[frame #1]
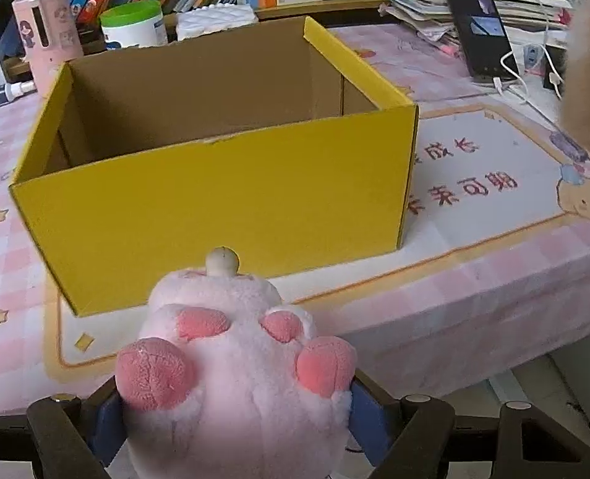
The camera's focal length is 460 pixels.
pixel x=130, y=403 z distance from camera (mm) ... 102
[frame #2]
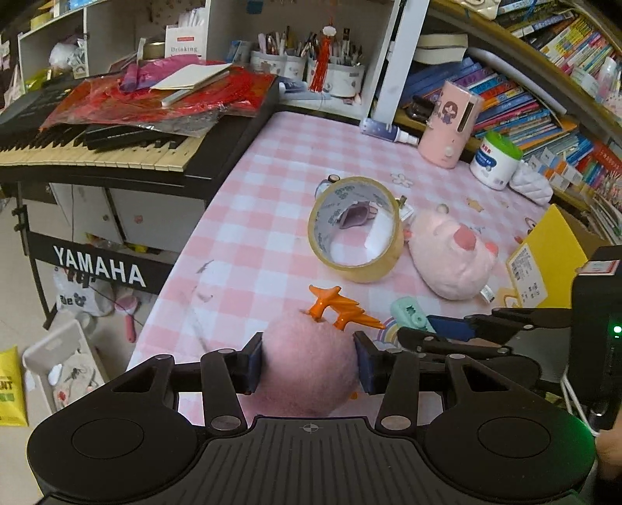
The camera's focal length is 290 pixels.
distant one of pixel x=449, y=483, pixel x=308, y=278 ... pixel x=308, y=278
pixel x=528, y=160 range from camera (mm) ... 573
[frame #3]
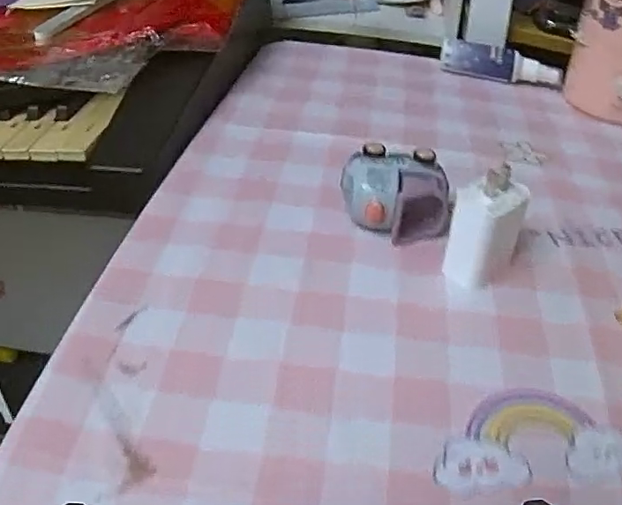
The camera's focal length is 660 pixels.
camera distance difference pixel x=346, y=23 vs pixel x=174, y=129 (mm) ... 257
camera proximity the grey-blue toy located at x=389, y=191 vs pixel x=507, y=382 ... pixel x=507, y=382
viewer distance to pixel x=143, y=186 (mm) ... 430
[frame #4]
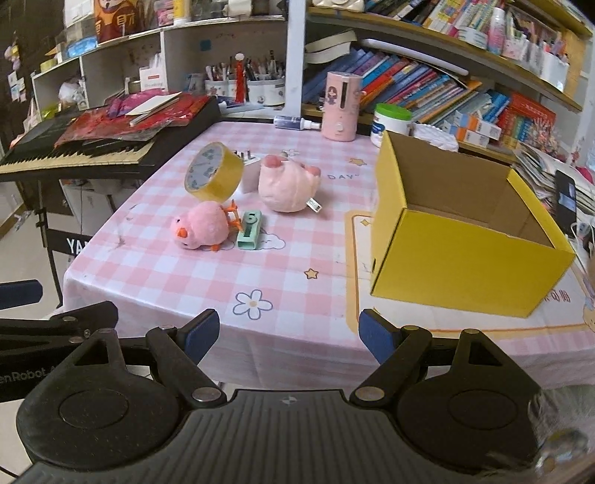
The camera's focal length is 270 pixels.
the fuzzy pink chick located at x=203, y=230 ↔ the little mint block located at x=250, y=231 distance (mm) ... 59
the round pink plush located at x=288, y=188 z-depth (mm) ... 349
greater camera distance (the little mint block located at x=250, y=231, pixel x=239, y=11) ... pixel x=239, y=11
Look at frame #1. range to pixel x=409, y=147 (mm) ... 277
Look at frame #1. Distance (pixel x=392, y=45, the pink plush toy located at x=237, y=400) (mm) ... 683
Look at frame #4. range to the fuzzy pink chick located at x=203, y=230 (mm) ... 310
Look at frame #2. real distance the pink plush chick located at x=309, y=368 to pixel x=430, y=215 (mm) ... 218
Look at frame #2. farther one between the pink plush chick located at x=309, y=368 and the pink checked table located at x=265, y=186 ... pink checked table
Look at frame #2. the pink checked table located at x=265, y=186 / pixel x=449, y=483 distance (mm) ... 352
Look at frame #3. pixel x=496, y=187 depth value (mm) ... 337
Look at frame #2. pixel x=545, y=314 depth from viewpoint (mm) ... 168
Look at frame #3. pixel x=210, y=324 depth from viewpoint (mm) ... 317
